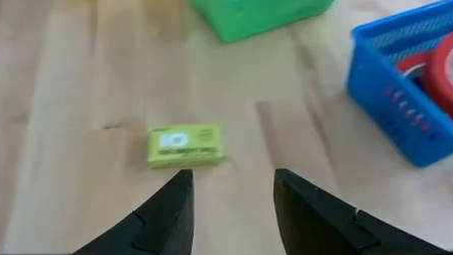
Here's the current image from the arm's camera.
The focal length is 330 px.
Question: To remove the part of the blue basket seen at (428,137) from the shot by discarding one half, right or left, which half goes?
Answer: right

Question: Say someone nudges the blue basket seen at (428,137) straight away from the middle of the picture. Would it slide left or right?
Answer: right

